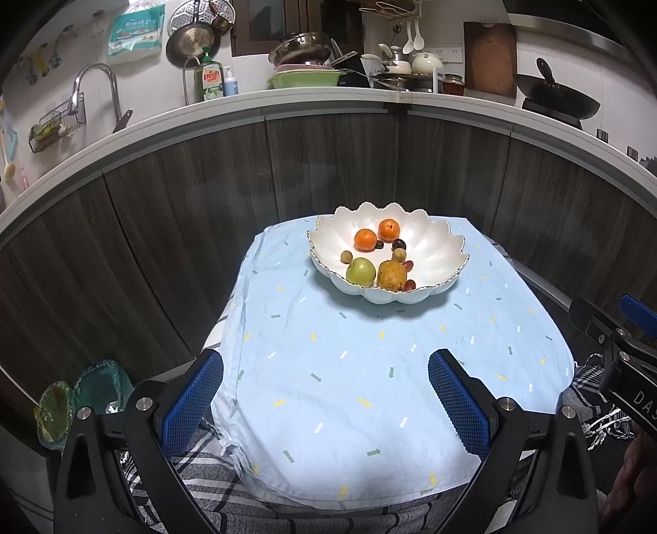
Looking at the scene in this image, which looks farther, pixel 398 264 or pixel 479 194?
pixel 479 194

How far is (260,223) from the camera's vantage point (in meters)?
0.644

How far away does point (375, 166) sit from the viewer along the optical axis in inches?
29.23

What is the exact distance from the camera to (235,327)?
0.359 metres

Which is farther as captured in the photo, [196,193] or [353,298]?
[196,193]

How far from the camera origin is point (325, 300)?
40.4cm

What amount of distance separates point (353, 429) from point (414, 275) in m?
0.289

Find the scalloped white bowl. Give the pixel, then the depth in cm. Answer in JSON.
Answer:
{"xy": [448, 251], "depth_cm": 43.8}

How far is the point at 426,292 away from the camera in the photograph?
328mm

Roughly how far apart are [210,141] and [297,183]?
26.0 centimetres

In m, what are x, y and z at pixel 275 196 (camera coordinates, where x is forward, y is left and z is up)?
(0.626, 0.132, 0.214)

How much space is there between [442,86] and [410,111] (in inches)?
18.10

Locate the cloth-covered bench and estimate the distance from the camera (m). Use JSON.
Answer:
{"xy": [349, 390], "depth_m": 0.281}

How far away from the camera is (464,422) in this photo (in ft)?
0.230

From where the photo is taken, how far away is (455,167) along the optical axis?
592mm

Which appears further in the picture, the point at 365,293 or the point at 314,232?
the point at 314,232

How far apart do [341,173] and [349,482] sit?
2.352ft

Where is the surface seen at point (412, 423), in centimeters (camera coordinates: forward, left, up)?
(23.9, -9.7, -16.2)

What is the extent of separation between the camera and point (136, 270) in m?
0.503
